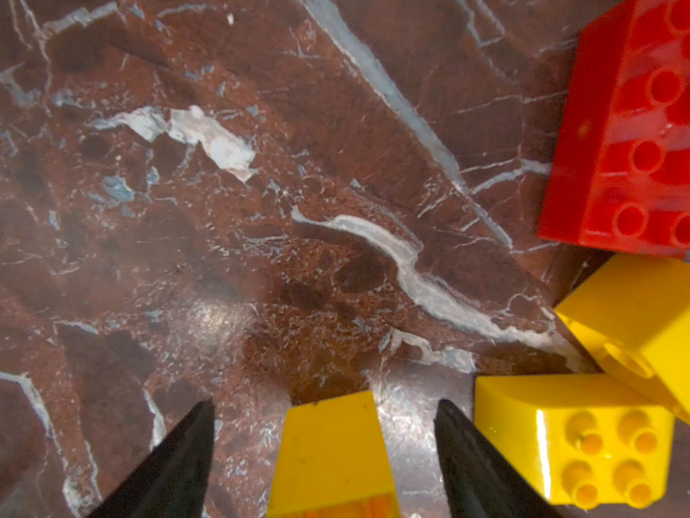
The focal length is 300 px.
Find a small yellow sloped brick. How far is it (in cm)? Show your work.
Pixel: (332, 455)
Opposite edges: (278, 454), (387, 454)
Size in the image = 387 - 278 = 109 px
Actual size ≈ 3.2 cm
Depth = focal length · actual size / size in the image = 300 · 3.2 / 109 = 8.8 cm
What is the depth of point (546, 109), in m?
0.099
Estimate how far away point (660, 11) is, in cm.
7.6
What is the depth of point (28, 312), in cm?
11.2
